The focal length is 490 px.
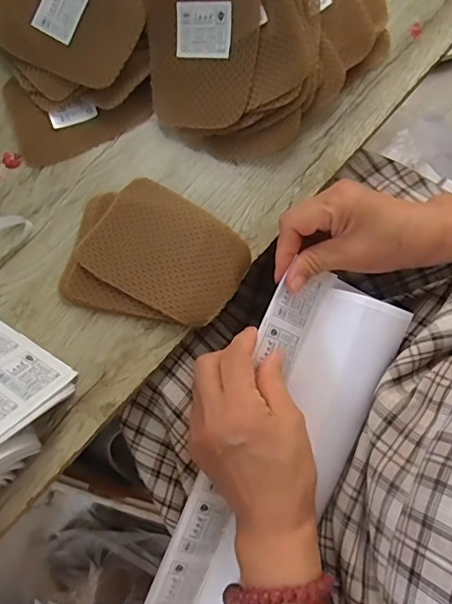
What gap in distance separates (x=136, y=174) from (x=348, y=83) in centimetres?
20.6

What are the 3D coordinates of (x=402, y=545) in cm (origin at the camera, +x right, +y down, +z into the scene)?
(8.4, 11.5, 24.0)

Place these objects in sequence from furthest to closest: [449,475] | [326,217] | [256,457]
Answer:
[326,217] > [256,457] > [449,475]

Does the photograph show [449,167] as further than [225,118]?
Yes

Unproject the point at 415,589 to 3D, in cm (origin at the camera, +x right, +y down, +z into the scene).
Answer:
(8.2, 12.5, 22.3)

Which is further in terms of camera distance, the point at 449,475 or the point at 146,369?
the point at 146,369

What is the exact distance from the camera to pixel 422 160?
3.203 feet

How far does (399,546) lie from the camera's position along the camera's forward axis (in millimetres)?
242

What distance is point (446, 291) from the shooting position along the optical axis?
38.7cm

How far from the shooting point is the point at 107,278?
1.269 ft

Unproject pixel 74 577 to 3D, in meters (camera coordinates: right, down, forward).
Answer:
(-0.183, 0.331, 0.608)

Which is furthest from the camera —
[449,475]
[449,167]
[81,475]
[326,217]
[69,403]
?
[449,167]

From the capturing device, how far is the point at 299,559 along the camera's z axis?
0.298 meters

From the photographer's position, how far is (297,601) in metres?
0.288

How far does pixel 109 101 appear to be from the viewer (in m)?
0.417

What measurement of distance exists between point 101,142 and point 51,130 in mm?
46

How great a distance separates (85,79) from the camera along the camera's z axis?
16.06 inches

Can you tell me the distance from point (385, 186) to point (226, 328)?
0.195 meters

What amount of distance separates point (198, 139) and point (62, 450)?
10.68 inches

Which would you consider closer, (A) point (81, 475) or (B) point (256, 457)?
(B) point (256, 457)

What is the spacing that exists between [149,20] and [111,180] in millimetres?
134

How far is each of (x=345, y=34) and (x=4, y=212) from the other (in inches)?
12.79

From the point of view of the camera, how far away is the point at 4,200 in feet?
1.358
